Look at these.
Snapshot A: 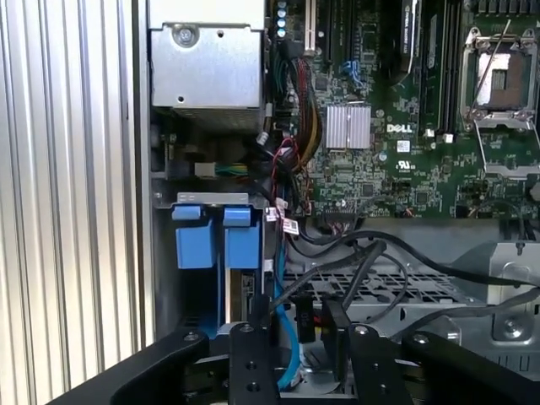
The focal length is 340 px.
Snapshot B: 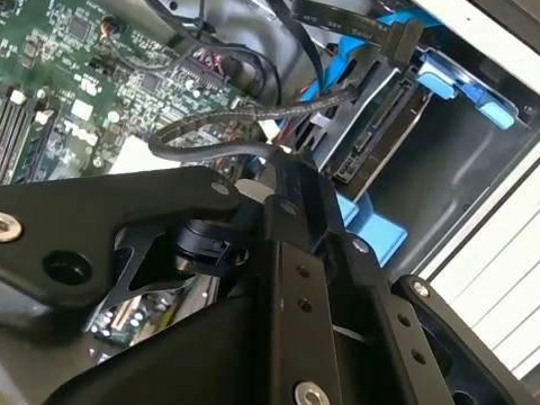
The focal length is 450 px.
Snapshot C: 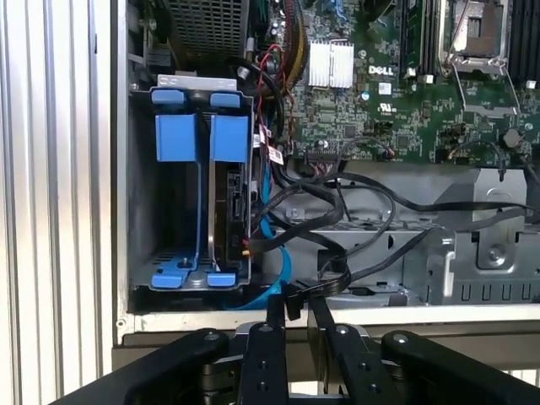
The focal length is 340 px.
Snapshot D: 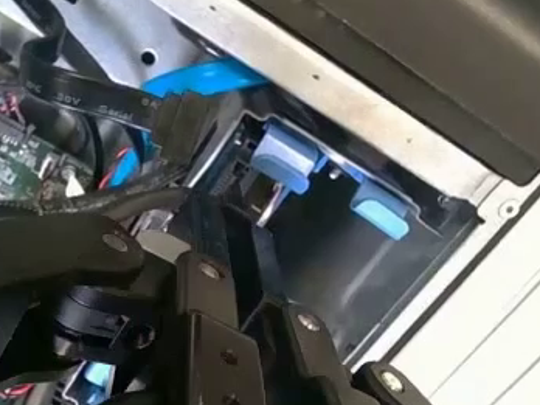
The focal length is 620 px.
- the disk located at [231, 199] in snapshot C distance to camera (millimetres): 201
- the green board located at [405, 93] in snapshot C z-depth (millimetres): 348
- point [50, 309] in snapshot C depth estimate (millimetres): 328
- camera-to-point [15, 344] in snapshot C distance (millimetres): 324
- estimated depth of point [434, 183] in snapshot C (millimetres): 374
